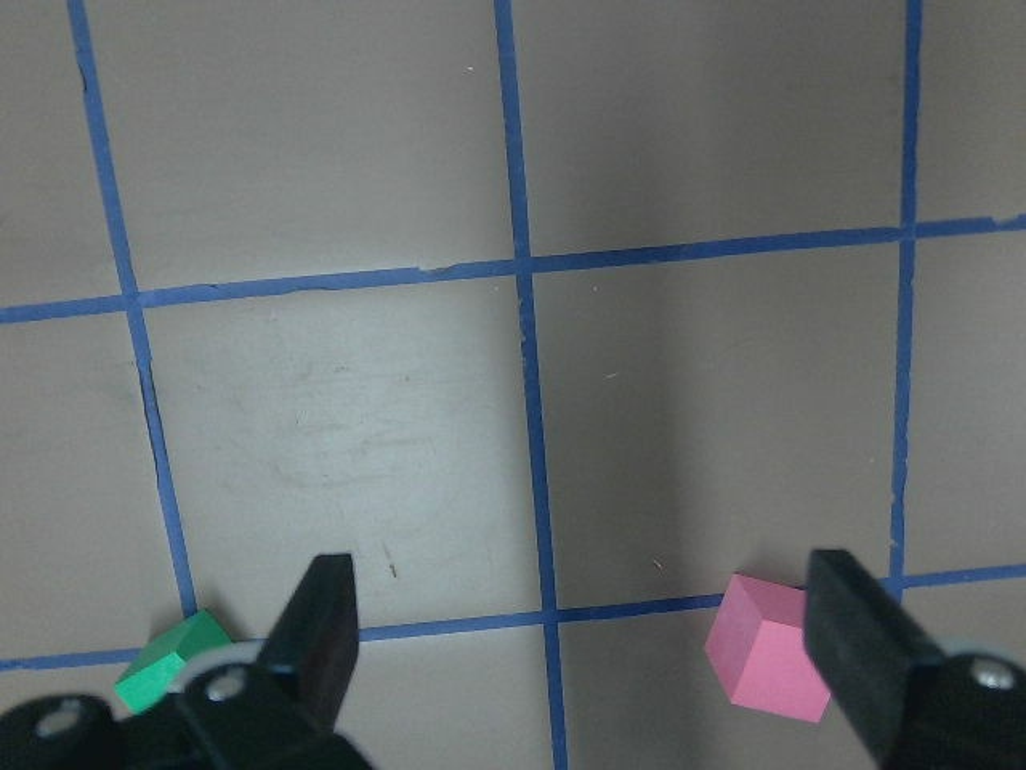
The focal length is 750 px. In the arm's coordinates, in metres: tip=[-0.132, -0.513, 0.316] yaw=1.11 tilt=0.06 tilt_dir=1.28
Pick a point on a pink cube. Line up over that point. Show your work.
Pink cube: pixel (763, 666)
Spot straight below the gripper: (527, 345)
Offset right in the picture ≈ 0.139 m
Offset up in the picture ≈ -0.194 m
Picture right, in the arm's axes = (cos(yaw), sin(yaw)) = (cos(1.11), sin(1.11)) = (0.445, 0.896)
Picture up, in the arm's axes = (-sin(yaw), cos(yaw)) = (-0.896, 0.445)
Move = offset right · picture right + offset up · picture up = 0.139 · (0.445, 0.896) + (-0.194) · (-0.896, 0.445) = (0.236, 0.038) m
Goal = tip + move = (-0.132, -0.513) + (0.236, 0.038) = (0.104, -0.475) m
Distance to move = √(0.236² + 0.038²) = 0.239 m
Lined up to begin with (within 0.02 m)? 0.239 ≥ 0.02, so no
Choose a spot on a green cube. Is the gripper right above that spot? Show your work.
Green cube: pixel (145, 682)
Spot straight below the gripper: (527, 345)
Offset right in the picture ≈ -0.240 m
Offset up in the picture ≈ -0.195 m
Picture right, in the arm's axes = (cos(yaw), sin(yaw)) = (cos(1.11), sin(1.11)) = (0.445, 0.896)
Picture up, in the arm's axes = (-sin(yaw), cos(yaw)) = (-0.896, 0.445)
Move = offset right · picture right + offset up · picture up = -0.240 · (0.445, 0.896) + (-0.195) · (-0.896, 0.445) = (0.068, -0.302) m
Goal = tip + move = (-0.132, -0.513) + (0.068, -0.302) = (-0.064, -0.815) m
Distance to move = √(0.068² + (-0.302)²) = 0.310 m
Lined up (within 0.02 m)? 0.310 ≥ 0.02, so no
